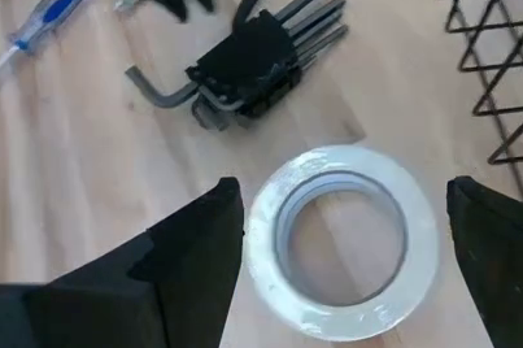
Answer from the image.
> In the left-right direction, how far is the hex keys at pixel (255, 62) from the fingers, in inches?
2.0 in to the left
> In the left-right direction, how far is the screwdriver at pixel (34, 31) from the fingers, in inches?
10.5 in to the left
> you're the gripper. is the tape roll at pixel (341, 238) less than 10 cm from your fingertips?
no
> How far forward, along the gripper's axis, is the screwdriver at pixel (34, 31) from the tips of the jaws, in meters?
0.299 m
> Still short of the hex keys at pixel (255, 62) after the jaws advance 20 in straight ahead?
no
